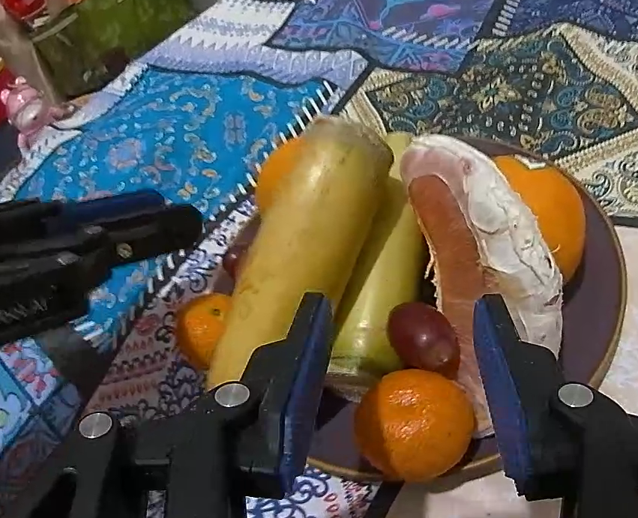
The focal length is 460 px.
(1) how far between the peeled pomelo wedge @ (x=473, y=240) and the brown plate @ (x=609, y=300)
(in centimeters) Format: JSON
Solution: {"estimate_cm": 7.5}
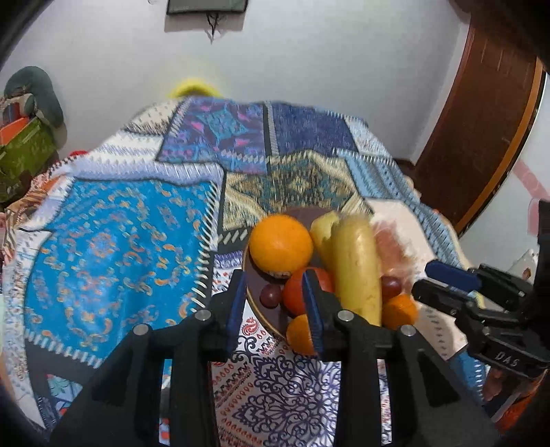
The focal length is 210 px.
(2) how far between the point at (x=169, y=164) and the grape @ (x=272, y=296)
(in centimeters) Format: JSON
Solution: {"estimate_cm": 25.2}
